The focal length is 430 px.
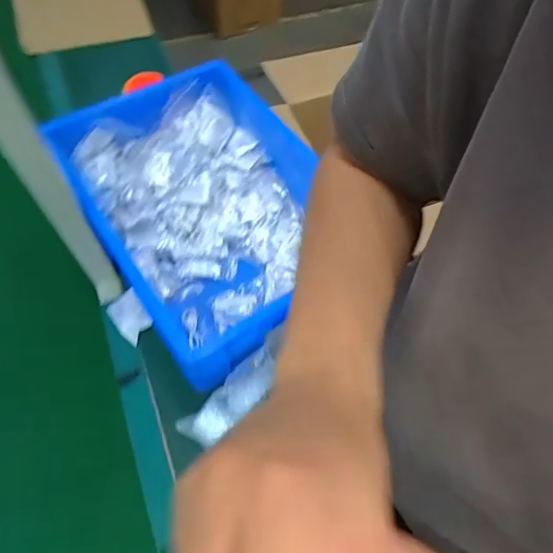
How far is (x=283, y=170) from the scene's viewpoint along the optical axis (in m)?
0.790

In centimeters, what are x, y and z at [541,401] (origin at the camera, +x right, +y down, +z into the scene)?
(14.6, 6.9, 23.7)

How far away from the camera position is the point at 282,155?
2.549 ft

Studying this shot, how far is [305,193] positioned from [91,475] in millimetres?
547

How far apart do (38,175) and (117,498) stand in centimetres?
42.8

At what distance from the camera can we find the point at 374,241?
0.294m

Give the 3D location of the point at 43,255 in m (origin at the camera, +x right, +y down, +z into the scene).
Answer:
(-0.418, -0.038, 0.771)

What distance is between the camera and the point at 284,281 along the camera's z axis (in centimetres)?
74.9

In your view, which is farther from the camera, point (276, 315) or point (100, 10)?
point (100, 10)

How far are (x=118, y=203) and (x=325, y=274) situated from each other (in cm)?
56.7

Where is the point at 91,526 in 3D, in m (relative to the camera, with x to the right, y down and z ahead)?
(-0.237, 0.319, 0.550)

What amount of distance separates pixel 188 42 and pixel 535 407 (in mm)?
2329

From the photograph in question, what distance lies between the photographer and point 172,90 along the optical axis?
0.772 m

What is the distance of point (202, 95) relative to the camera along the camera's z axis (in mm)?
801

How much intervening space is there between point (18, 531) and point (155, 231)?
0.468 m

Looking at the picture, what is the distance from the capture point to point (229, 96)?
32.46 inches

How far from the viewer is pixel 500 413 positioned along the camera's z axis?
0.265m

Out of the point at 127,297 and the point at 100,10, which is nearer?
the point at 127,297

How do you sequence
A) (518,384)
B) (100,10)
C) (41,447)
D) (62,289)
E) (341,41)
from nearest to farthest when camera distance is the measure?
(518,384) → (41,447) → (62,289) → (100,10) → (341,41)

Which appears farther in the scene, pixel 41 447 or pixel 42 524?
pixel 41 447

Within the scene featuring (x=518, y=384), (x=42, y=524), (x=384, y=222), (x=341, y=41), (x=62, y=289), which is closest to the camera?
(x=518, y=384)

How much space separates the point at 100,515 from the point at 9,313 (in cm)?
40.7

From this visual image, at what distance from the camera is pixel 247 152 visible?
798mm
